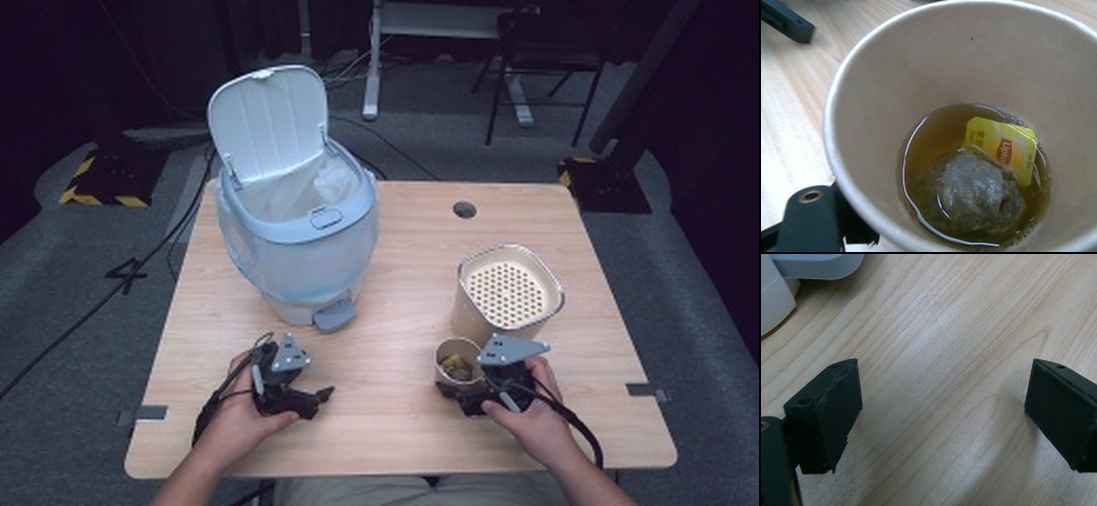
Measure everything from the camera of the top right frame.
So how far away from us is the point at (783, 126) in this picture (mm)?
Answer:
About 170 mm from the camera.
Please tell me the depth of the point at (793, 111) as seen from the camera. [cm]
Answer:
Somewhere near 17.8 cm.
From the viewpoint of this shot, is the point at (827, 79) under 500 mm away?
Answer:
Yep.
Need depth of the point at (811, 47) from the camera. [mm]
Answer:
It's 221 mm away.
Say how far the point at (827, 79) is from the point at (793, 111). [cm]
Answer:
approx 3.6 cm
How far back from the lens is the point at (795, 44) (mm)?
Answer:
It's 225 mm away.
